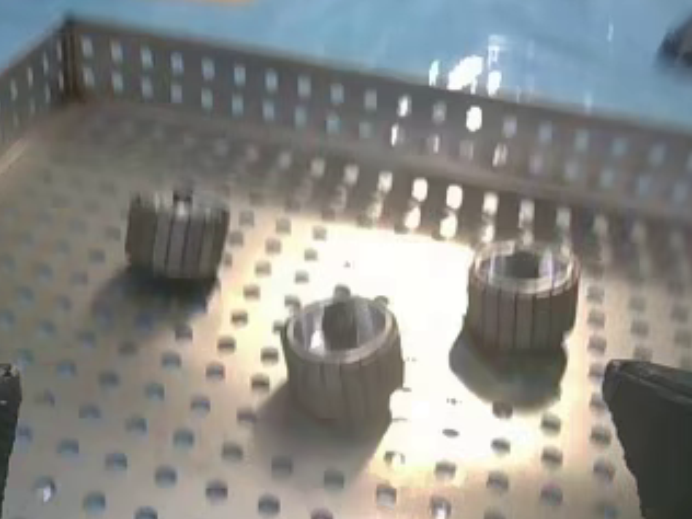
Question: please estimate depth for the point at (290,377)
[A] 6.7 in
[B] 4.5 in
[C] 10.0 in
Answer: [C] 10.0 in

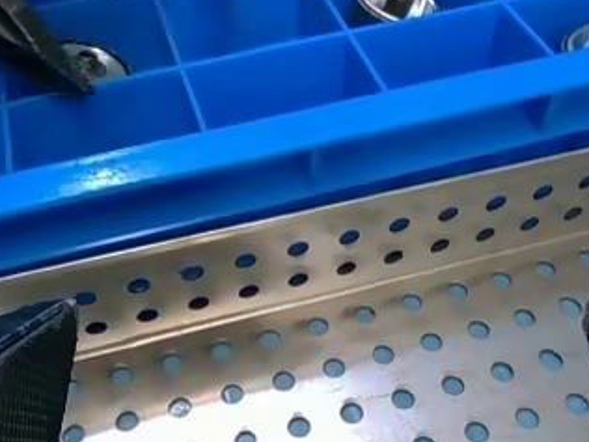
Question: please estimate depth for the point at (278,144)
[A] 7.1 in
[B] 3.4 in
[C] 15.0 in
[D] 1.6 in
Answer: [A] 7.1 in

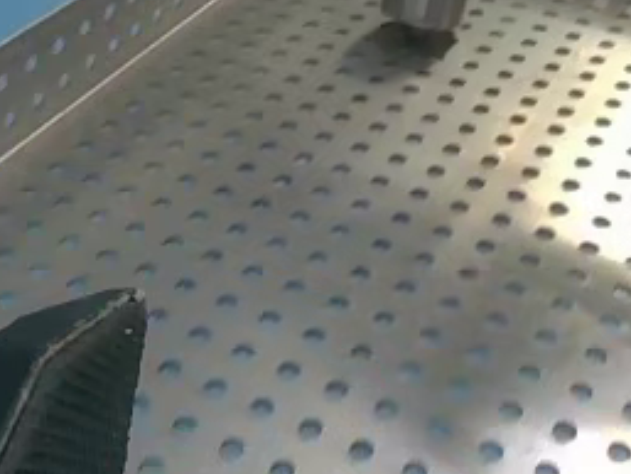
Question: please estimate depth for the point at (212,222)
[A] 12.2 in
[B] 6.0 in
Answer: [A] 12.2 in

